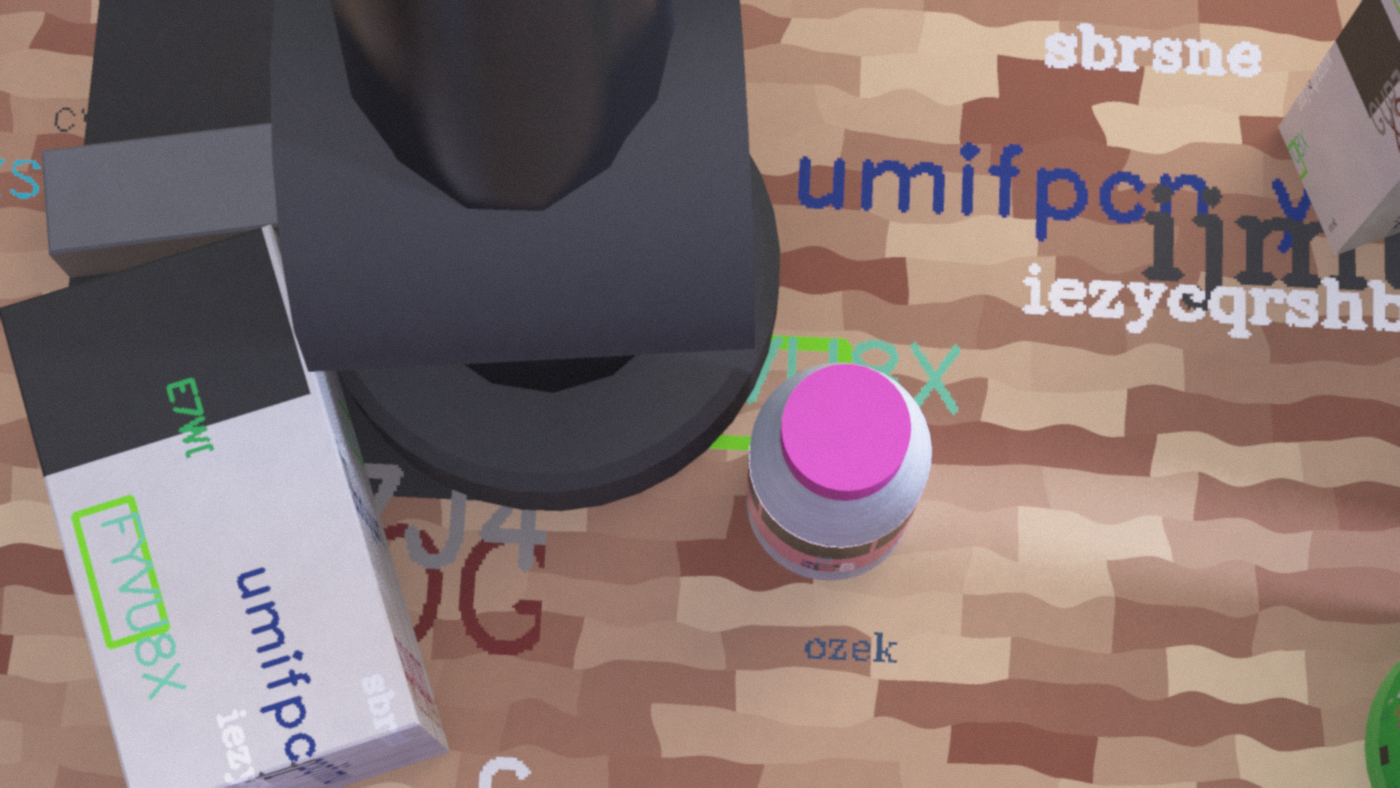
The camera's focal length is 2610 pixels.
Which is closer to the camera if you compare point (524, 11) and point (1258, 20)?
Point (524, 11), I think.
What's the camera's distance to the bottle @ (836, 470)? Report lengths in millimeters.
601 mm.
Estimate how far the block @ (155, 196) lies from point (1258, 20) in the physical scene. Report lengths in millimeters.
I'd say 304 mm.
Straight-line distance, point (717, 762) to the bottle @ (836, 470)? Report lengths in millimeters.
Around 112 mm, point to point.
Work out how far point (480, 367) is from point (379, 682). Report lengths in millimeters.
About 88 mm apart.
